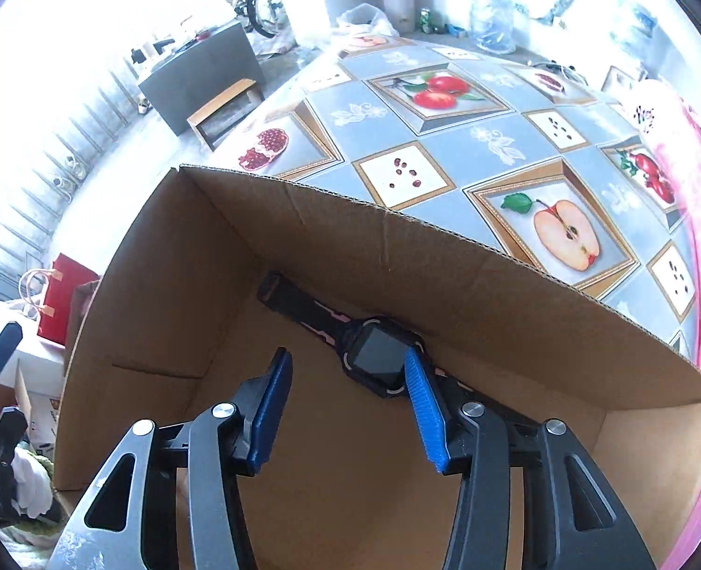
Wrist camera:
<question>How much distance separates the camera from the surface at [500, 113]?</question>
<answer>0.212m, roughly.</answer>
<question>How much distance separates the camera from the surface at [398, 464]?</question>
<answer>0.134m, roughly.</answer>
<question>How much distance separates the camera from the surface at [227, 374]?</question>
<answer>0.169m, roughly.</answer>
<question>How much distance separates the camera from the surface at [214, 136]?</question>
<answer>0.962m, roughly.</answer>
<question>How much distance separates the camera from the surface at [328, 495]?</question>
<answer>0.131m, roughly.</answer>
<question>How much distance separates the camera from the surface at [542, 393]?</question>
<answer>0.134m, roughly.</answer>
